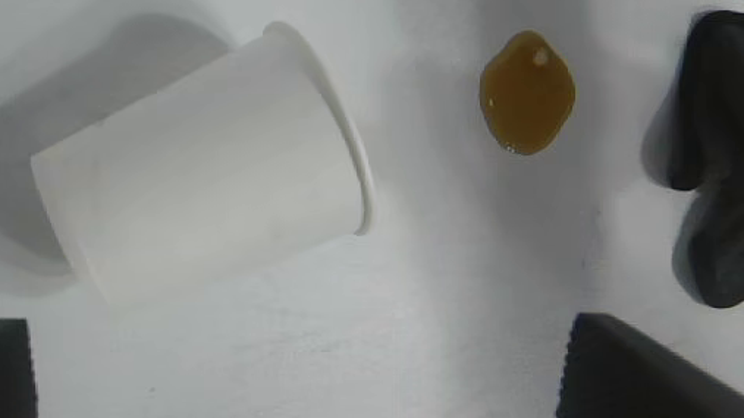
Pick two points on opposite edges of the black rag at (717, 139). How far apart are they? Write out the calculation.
Real span ≈ 13.0 cm
Opposite edges: (717, 11), (717, 307)
Span in pixels = 307 - 11 = 296 px
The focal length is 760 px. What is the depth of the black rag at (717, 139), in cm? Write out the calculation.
Distance = focal length · real span / span in pixels = 760 · 13.0 / 296 = 33.4 cm
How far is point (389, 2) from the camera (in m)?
0.269
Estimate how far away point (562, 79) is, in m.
0.300
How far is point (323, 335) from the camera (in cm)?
27.0
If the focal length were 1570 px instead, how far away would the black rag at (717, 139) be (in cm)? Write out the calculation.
Distance = focal length · real span / span in pixels = 1570 · 13.0 / 296 = 69.0 cm
